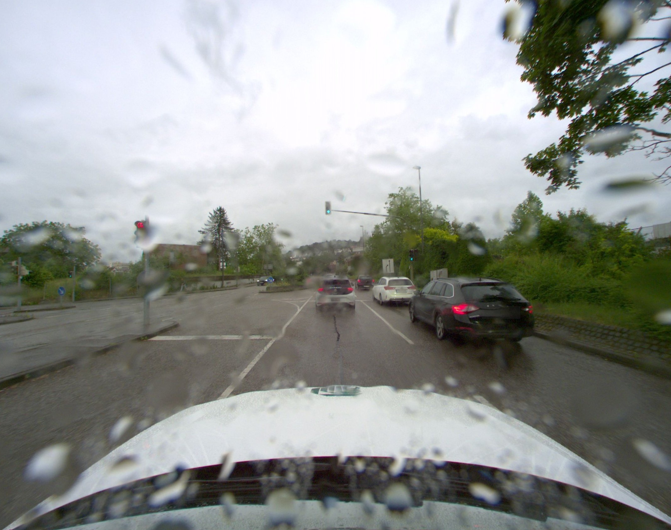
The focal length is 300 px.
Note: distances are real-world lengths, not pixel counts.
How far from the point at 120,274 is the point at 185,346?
36165 millimetres

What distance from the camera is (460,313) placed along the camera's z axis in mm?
6187

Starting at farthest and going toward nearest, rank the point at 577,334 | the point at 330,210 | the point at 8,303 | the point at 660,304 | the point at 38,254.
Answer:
the point at 38,254 > the point at 8,303 > the point at 330,210 > the point at 577,334 > the point at 660,304

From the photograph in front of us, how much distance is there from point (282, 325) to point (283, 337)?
1856mm

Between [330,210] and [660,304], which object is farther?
[330,210]

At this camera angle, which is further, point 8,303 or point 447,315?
point 8,303

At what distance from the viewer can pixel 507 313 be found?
5.96m

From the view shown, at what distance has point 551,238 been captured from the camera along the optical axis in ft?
53.1

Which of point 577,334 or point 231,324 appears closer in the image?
point 577,334

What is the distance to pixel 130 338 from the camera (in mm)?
7195

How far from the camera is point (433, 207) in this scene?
50.1 m

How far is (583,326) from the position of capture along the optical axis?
687cm

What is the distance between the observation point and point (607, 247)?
11428 mm

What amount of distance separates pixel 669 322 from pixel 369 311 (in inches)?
345

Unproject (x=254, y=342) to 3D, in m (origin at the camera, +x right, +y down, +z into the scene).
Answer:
(-1.90, 1.79, 7.04)

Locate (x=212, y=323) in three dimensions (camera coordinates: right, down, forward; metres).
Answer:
(-4.18, 1.96, 10.12)

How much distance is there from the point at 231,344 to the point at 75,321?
9544mm

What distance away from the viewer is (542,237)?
55.0 ft

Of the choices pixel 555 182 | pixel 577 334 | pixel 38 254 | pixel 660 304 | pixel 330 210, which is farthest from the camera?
pixel 38 254

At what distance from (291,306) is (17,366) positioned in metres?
10.9

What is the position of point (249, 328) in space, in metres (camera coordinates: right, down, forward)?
(-2.60, 1.90, 9.04)

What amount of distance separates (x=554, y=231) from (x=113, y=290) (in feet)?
123

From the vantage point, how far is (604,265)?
11.4 m
